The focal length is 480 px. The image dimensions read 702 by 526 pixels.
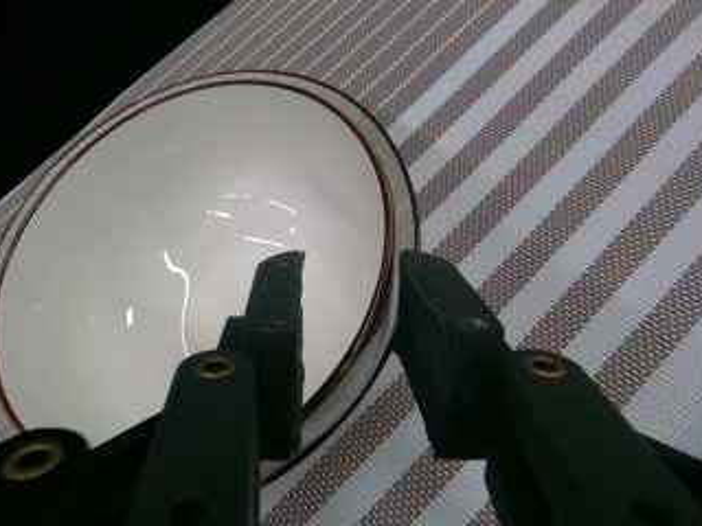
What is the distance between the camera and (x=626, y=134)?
190 millimetres

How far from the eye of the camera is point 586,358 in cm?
15.7

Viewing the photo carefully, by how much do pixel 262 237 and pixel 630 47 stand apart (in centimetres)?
17.3

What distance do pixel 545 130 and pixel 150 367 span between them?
0.597 feet

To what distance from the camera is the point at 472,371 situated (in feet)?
0.237

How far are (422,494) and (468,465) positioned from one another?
0.055ft

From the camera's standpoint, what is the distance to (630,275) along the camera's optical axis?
0.544 feet

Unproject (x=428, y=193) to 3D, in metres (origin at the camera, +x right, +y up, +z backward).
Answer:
(0.031, 0.028, -0.197)

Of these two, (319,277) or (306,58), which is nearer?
(319,277)

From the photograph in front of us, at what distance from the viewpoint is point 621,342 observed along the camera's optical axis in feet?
0.515

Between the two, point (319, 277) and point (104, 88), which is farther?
point (104, 88)

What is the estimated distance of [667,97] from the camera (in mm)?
193

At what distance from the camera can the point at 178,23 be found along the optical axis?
11.32 inches

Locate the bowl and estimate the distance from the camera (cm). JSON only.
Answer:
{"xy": [187, 264], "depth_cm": 18.4}

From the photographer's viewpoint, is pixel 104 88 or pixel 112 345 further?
pixel 104 88

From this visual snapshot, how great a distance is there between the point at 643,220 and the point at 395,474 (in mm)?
122

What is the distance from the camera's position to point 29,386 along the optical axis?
167 mm

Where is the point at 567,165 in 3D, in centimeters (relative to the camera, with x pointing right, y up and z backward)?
(8.2, 3.7, -18.9)
